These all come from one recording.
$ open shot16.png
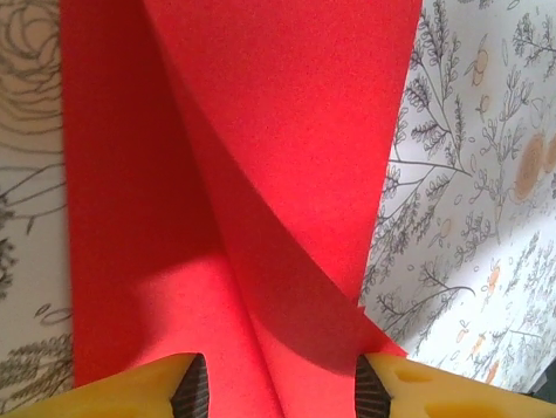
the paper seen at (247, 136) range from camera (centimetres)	10.5
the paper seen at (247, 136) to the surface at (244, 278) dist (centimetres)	3.4
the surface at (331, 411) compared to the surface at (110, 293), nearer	surface at (110, 293)
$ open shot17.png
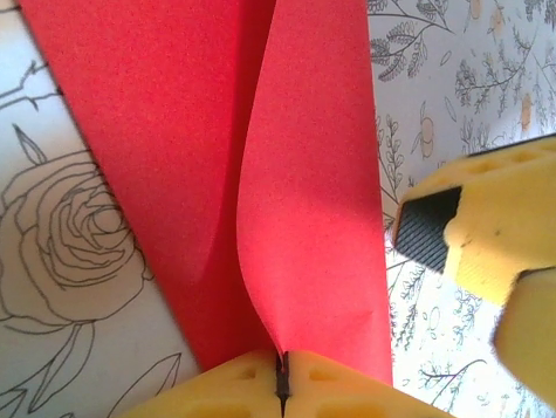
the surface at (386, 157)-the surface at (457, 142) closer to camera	surface at (386, 157)
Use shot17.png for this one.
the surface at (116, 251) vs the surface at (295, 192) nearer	surface at (116, 251)
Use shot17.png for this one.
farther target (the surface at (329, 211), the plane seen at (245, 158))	surface at (329, 211)
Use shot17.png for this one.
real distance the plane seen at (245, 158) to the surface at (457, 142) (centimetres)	11.7
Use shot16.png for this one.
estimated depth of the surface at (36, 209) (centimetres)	7.6
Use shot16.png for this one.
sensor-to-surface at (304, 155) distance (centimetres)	12.0
